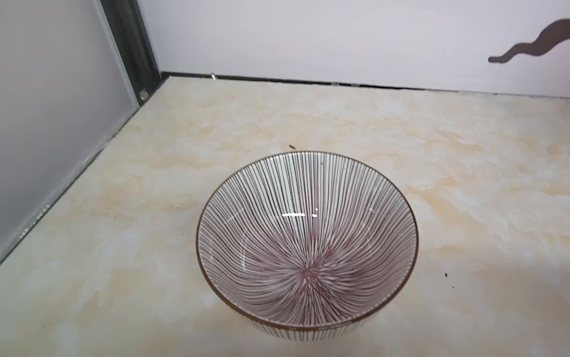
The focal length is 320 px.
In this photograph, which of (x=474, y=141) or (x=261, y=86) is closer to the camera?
(x=474, y=141)

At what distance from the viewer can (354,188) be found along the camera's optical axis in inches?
7.76

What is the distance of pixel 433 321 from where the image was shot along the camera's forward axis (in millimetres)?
180

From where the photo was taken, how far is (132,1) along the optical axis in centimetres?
42.0

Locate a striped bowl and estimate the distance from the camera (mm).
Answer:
[306,246], 203 mm

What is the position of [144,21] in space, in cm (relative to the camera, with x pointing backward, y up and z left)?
(-44.4, 18.6, 17.8)

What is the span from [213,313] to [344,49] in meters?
0.35

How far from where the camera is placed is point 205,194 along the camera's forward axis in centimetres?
26.6

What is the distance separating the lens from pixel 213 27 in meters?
0.43

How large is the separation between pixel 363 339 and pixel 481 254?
108mm

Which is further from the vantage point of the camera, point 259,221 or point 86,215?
point 86,215

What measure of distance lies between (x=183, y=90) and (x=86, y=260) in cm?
23.2

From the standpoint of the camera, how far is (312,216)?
20.7 cm

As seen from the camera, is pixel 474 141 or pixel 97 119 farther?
pixel 97 119

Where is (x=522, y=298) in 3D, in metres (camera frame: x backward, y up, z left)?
(-0.188, -0.072, -0.152)

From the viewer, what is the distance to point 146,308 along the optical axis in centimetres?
19.4

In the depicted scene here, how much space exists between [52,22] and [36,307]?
11.08 inches

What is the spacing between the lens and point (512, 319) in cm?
17.9
